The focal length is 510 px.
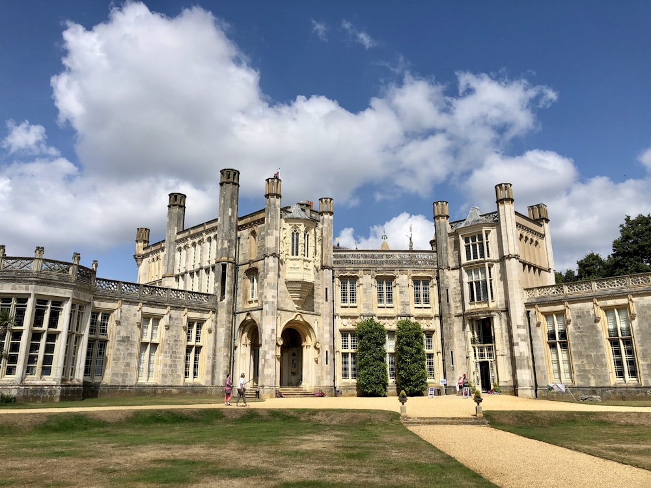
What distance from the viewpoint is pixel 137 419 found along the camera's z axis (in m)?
18.7

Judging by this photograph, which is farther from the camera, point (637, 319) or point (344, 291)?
point (344, 291)

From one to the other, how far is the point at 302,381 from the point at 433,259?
13816 millimetres

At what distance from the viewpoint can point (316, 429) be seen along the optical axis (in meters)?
17.7

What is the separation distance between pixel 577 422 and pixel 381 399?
42.8ft

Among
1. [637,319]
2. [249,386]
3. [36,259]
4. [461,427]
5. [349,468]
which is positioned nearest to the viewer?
[349,468]

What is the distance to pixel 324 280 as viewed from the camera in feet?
127

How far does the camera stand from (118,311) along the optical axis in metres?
31.2

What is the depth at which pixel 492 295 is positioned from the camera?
3662 centimetres

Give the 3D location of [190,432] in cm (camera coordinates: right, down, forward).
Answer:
(-436, 608, 1639)

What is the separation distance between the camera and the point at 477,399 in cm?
2098

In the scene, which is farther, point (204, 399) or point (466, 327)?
point (466, 327)

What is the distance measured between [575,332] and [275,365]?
1967 centimetres

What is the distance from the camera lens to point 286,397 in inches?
1337

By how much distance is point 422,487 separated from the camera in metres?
8.80

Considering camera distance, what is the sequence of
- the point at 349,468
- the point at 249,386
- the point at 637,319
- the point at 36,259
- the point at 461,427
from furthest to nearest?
the point at 249,386 → the point at 637,319 → the point at 36,259 → the point at 461,427 → the point at 349,468

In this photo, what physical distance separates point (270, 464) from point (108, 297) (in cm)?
2353

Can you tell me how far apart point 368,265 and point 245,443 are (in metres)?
26.7

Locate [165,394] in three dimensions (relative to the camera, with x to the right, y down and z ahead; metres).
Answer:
(-10.23, 9.61, 32.41)

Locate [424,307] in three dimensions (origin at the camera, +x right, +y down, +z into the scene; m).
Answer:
(7.63, 4.91, 39.31)

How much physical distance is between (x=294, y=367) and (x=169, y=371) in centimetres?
1018

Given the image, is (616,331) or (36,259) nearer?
(36,259)

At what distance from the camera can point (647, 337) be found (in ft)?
98.2
